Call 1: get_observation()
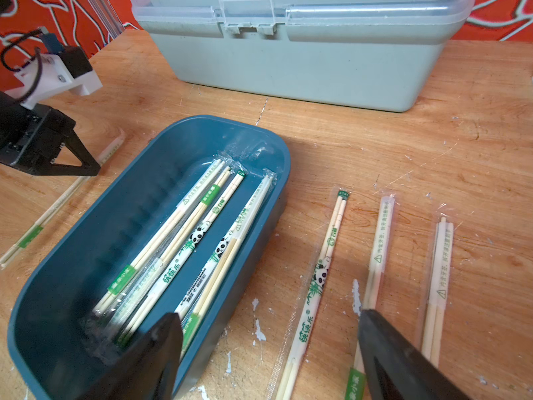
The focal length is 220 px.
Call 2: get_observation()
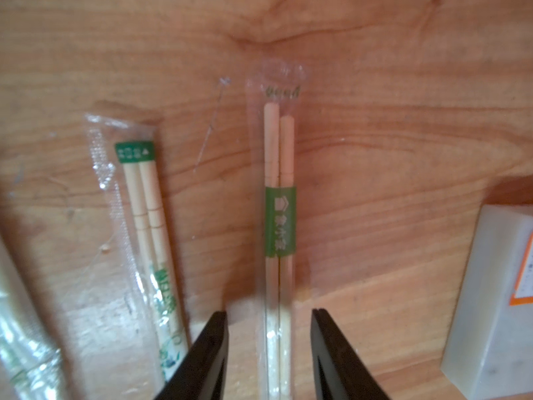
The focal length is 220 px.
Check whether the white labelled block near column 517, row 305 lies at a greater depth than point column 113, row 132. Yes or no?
yes
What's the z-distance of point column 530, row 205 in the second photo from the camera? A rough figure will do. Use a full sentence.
The camera is separated from point column 530, row 205 in the second photo by 12 centimetres.
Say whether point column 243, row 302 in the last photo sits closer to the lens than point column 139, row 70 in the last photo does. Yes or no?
no
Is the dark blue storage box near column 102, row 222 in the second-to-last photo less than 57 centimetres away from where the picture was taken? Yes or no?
yes
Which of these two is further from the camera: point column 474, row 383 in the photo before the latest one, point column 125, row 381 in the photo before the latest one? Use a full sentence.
Seen from the camera, of point column 474, row 383 in the photo before the latest one and point column 125, row 381 in the photo before the latest one the further one is point column 474, row 383 in the photo before the latest one.
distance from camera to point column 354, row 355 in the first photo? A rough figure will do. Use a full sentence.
Point column 354, row 355 in the first photo sits 18 centimetres from the camera.
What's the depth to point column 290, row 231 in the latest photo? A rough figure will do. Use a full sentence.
Relative to the camera, point column 290, row 231 in the latest photo sits at a depth of 9 centimetres.
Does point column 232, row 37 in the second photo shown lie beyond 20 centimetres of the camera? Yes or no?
no
